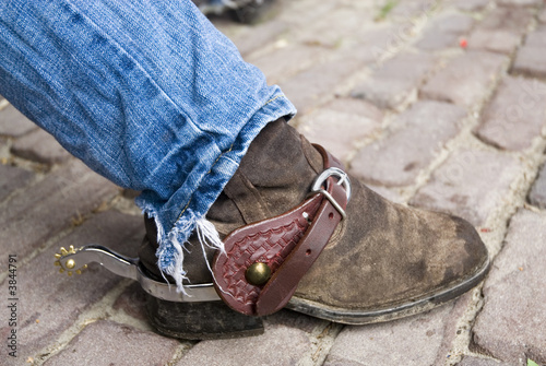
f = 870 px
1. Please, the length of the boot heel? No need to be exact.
10 centimetres.
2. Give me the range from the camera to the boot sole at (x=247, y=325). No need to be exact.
73 centimetres.
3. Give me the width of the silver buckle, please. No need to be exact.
3 centimetres.
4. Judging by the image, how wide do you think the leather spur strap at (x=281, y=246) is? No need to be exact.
6 centimetres.
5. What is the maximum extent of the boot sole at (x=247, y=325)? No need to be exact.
28 centimetres.
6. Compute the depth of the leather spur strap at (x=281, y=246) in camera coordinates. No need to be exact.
69 centimetres.
